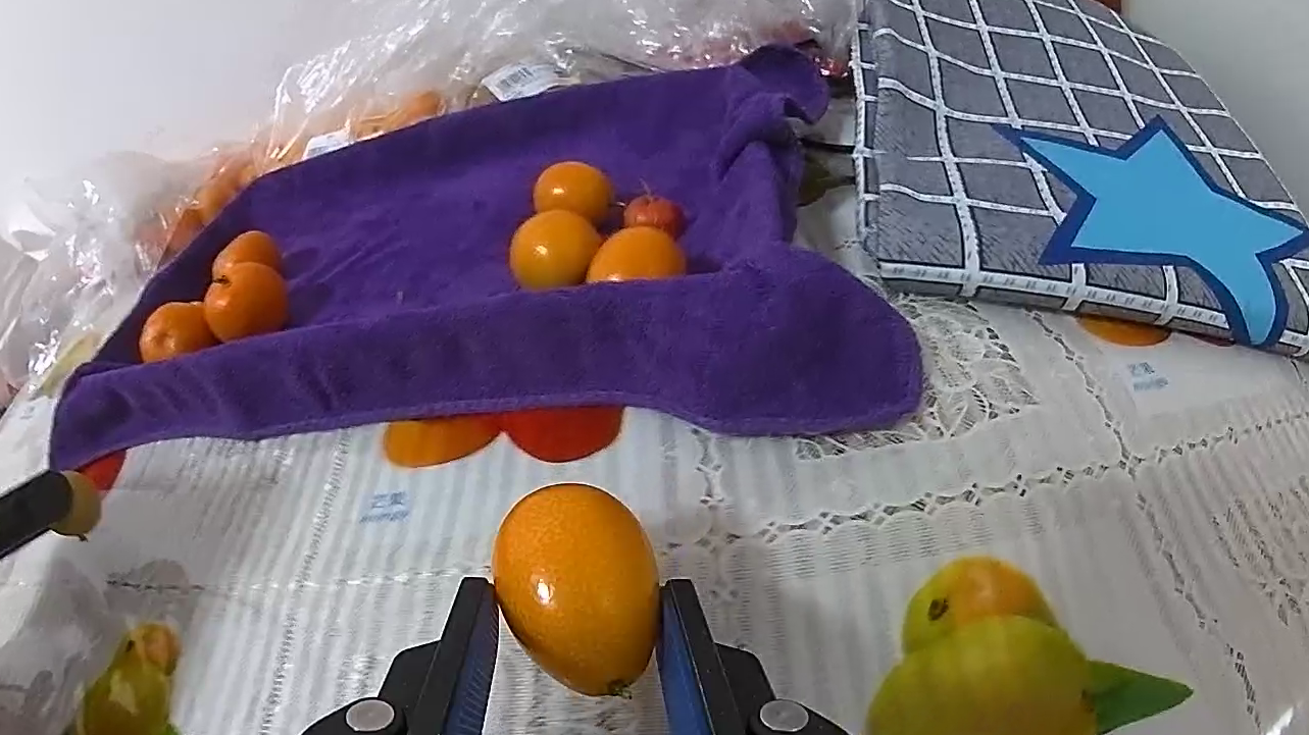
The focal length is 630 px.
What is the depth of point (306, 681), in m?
0.152
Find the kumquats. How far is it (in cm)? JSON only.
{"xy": [564, 243], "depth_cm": 20.8}
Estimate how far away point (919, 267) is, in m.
0.177
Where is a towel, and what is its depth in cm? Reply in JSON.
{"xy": [461, 253], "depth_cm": 27.5}
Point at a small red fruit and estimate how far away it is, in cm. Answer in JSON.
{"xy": [651, 211], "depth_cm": 22.5}
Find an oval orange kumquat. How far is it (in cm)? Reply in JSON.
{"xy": [576, 588], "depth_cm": 10.9}
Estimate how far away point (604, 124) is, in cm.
31.1
